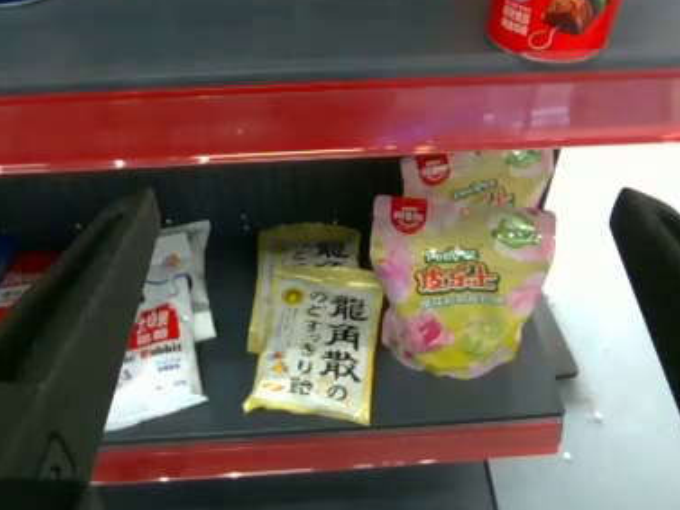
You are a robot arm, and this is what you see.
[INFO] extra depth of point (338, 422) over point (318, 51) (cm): 31.9
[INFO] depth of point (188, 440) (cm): 63.0
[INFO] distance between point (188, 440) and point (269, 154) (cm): 42.0
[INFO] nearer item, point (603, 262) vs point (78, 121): point (78, 121)
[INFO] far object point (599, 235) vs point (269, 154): point (599, 235)
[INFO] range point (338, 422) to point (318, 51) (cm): 42.7
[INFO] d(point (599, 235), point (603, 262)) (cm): 8.7
